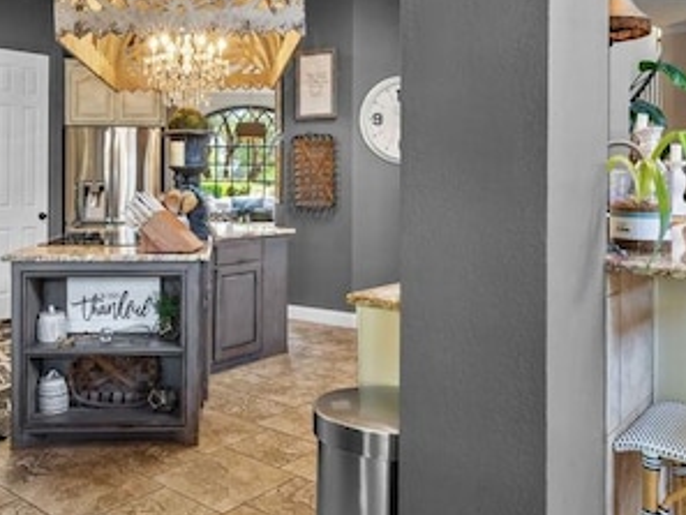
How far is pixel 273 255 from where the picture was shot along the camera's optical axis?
16.0 feet

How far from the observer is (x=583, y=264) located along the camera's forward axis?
1.41 meters

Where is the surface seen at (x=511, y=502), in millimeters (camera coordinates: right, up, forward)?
(289, -425, 1330)

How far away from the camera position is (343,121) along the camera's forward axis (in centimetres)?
603

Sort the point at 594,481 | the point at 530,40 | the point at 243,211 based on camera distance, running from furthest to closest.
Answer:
the point at 243,211, the point at 594,481, the point at 530,40

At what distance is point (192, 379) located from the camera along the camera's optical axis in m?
3.20

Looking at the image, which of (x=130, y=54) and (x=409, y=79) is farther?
(x=130, y=54)

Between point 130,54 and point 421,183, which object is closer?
point 421,183

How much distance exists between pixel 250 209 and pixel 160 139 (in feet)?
7.00

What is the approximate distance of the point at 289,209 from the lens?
20.5ft

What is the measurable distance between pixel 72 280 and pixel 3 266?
2.97m

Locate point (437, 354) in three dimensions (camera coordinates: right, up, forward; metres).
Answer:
(0.17, -0.18, 1.39)

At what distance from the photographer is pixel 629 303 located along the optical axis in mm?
1839

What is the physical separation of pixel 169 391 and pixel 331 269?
300 cm

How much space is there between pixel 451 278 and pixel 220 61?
2.56 m

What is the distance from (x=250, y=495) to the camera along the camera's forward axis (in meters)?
2.79

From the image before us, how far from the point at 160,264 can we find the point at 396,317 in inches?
60.7

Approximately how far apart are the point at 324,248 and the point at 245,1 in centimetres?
361

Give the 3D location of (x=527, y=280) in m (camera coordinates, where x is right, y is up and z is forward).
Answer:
(0.32, -0.03, 1.26)

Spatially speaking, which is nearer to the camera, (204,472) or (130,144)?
(204,472)

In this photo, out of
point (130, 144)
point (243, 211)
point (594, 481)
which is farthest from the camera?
point (243, 211)

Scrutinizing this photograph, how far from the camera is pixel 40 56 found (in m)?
5.79

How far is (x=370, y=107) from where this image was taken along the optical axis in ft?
19.6
